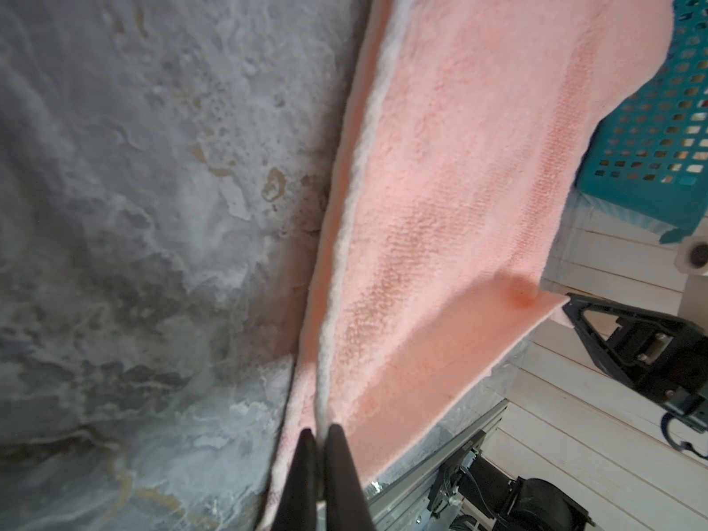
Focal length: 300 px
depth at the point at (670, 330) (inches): 10.8
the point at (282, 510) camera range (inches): 2.4
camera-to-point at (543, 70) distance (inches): 6.4
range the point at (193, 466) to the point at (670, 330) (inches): 14.2
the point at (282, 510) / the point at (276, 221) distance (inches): 2.6
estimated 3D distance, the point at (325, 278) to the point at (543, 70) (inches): 6.0
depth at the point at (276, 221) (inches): 3.4
